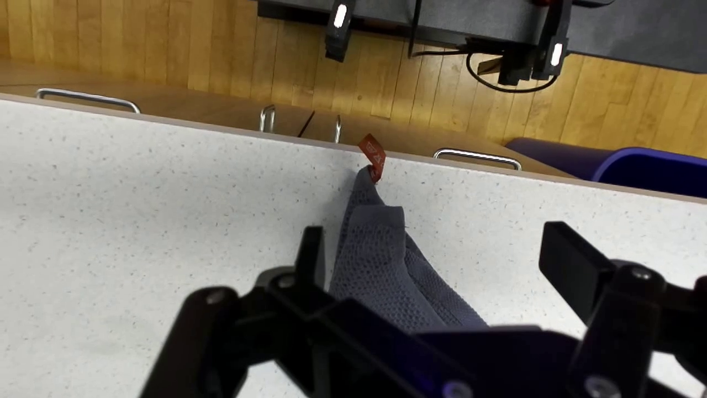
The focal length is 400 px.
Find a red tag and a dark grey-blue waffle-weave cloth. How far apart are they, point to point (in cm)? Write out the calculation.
Red tag: pixel (369, 145), depth ≈ 29.4 cm
Dark grey-blue waffle-weave cloth: pixel (386, 275), depth ≈ 31.0 cm
Gap across the image ≈ 9.9 cm
Depth gap = 31.0 − 29.4 = 1.6 cm
Distance = √(gap across the image² + depth gap²) = √(9.9² + 1.6²) = 10.0 cm
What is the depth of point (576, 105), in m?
1.203
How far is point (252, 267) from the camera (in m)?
0.363
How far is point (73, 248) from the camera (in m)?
0.350
